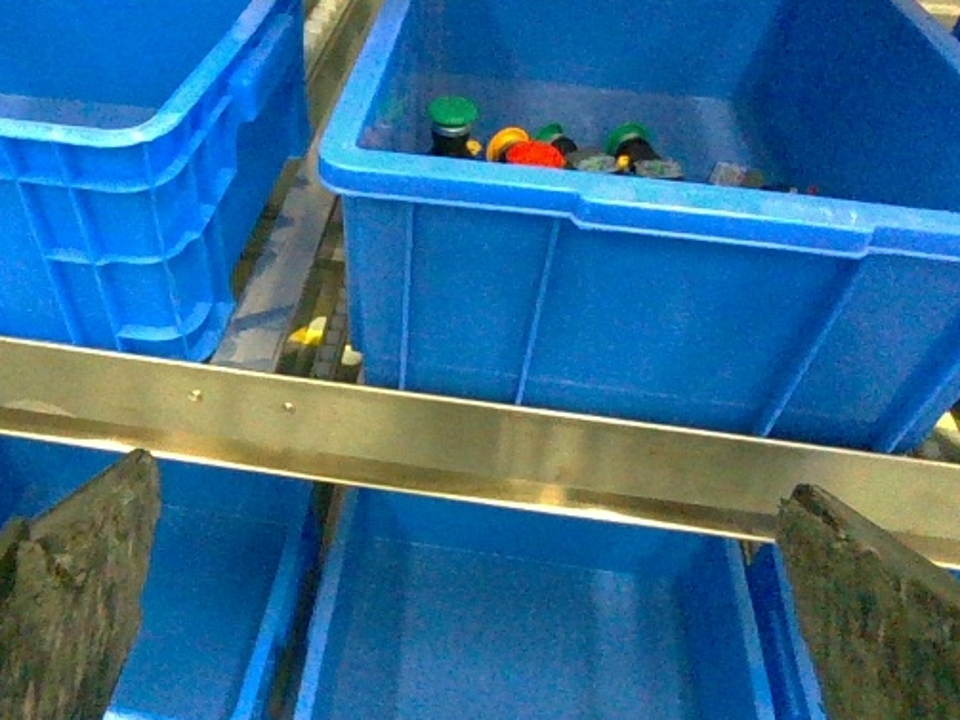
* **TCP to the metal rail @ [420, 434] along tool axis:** 24.0 cm.
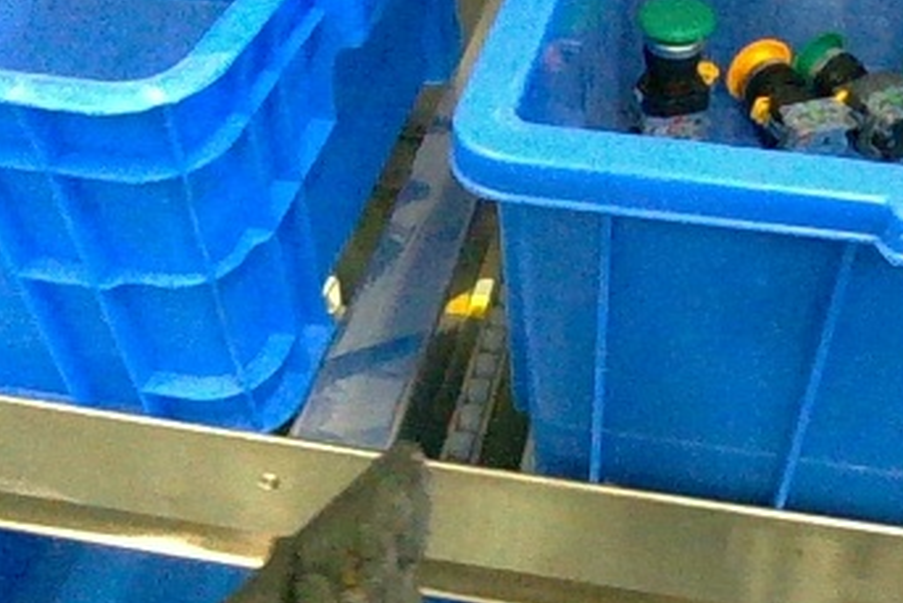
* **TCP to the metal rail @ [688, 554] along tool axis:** 18.4 cm.
